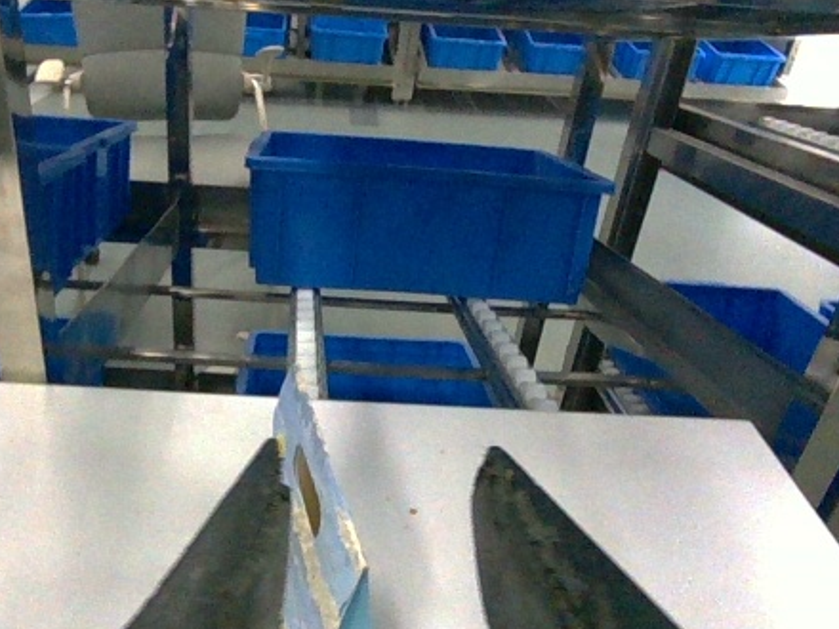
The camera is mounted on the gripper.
the bag seen at 319,528 left/right from fingers (centimetres; positive means right) ... -0.9
camera-to-bag seen at 319,528 distance (centimetres) ... 31.4
the bag seen at 319,528 vertical misalignment, end effector frame (centimetres; positive means up) ... -17.3
